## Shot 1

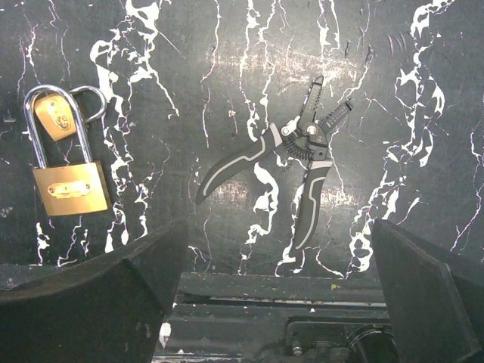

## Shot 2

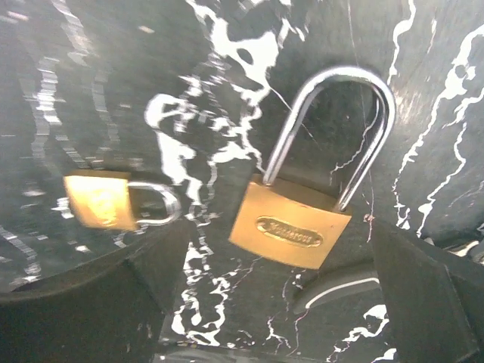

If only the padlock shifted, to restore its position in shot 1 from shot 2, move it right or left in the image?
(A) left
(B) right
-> A
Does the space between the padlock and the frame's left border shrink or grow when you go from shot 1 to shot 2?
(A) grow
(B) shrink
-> A
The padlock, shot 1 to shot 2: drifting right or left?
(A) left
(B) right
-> B
